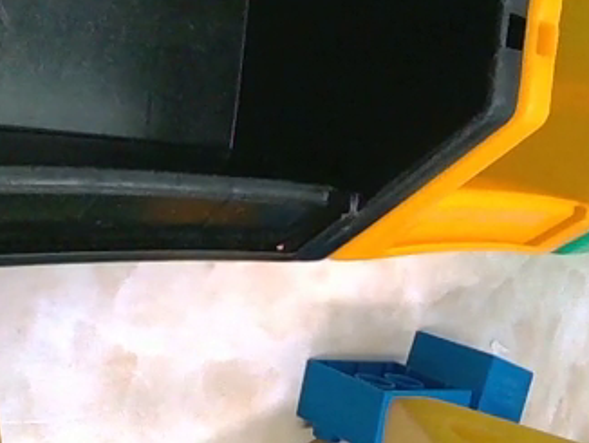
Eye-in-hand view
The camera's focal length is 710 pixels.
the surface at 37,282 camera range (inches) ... 7
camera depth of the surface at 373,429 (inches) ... 9
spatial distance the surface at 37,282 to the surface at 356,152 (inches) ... 3
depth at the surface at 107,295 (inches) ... 7
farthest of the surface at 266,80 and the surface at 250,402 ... surface at 250,402
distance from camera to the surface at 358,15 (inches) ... 7
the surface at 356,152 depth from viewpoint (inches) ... 7
